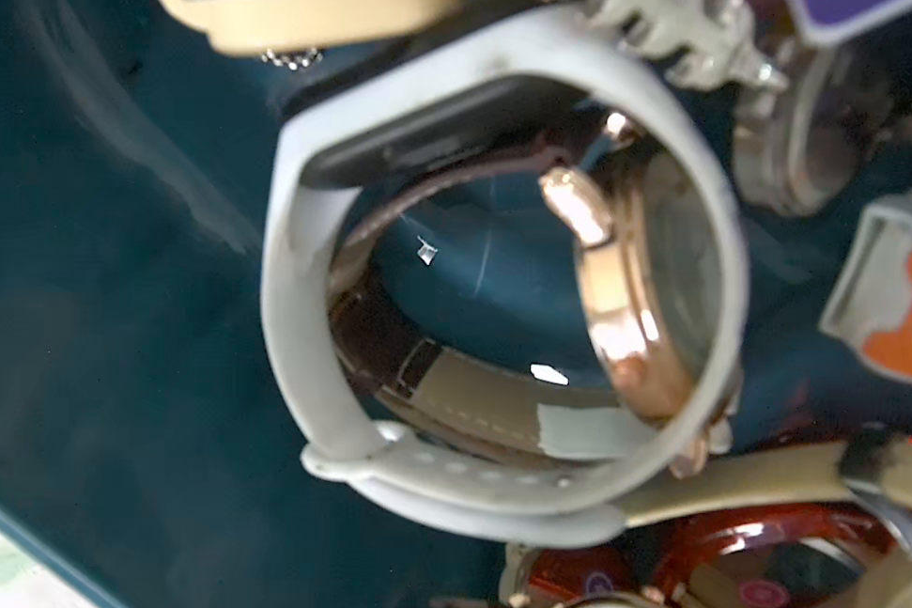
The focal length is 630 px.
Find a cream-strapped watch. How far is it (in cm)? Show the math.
Position in the image: (456, 491)
Edge pixels: (274, 373), (736, 219)
Apparent span = sqrt((736 - 274)^2 + (373 - 219)^2) = 487 px
Actual span: about 6.6 cm
Distance from the camera = focal length * actual span / apparent span = 630 * 6.6 / 487 = 8.5 cm
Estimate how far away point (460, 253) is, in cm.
12.3
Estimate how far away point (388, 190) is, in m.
0.102
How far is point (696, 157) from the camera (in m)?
0.069
